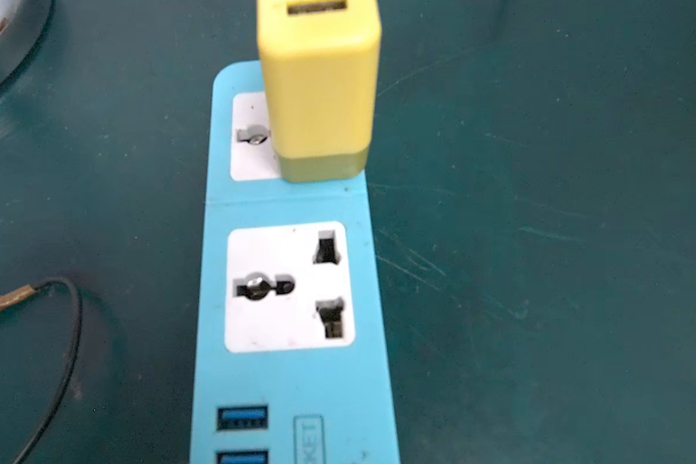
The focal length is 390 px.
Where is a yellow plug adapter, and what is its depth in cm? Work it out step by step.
Location: (319, 11)
Edge pixels: (260, 56), (378, 56)
Apparent size = 378 - 260 = 118 px
Physical size: about 2.3 cm
Depth = focal length * physical size / apparent size = 390 * 2.3 / 118 = 7.6 cm
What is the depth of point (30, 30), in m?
0.193
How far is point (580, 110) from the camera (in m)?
0.152
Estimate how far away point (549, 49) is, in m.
0.165
